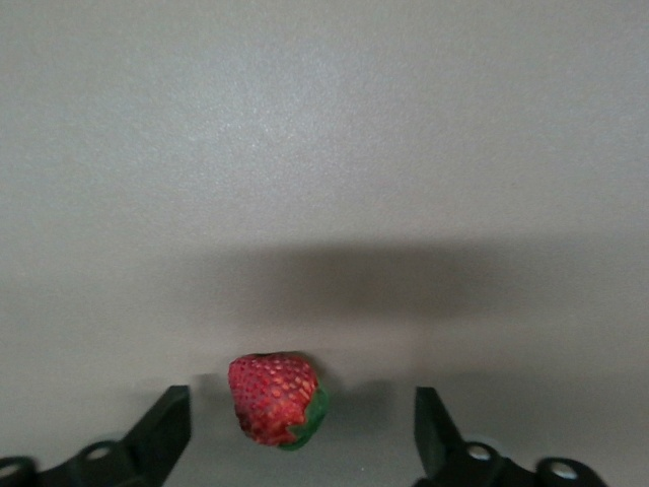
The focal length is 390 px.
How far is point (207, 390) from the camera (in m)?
0.157
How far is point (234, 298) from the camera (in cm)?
15.3
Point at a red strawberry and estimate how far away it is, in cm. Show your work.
Position in the image: (280, 400)
Edges: (269, 354), (291, 449)
Span in pixels = sqrt((291 - 269)^2 + (449 - 354)^2) = 98 px
True span: about 3.4 cm
Distance = focal length * true span / span in pixels = 390 * 3.4 / 98 = 13.5 cm
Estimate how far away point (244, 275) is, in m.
0.152
